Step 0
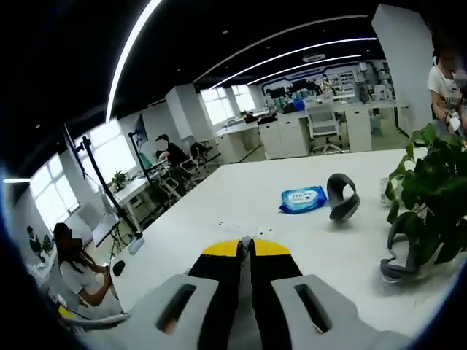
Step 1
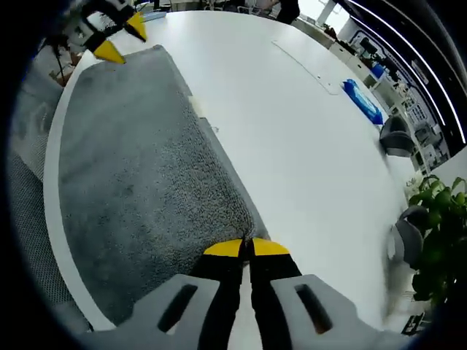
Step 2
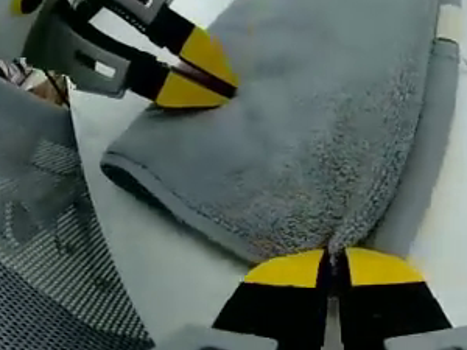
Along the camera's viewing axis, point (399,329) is 6.6 centimetres out.
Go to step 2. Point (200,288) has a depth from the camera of 15.4 centimetres.
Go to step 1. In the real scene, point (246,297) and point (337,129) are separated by 27.8 centimetres, point to point.
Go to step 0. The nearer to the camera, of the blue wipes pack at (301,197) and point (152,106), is the blue wipes pack at (301,197).
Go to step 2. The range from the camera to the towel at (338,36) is 18.0 centimetres.
